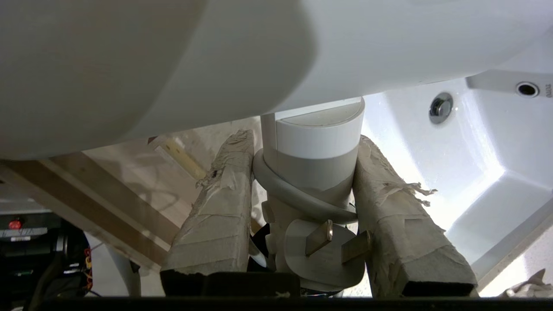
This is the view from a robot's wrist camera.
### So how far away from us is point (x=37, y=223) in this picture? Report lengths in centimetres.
I'd estimate 72.1 cm.

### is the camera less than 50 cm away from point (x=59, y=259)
No

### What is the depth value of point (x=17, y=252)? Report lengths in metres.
Maybe 0.771 m.

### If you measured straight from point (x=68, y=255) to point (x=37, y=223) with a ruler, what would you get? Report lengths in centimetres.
About 17.0 cm.

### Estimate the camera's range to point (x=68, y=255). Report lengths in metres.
I'd estimate 0.837 m.

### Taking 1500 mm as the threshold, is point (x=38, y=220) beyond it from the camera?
No

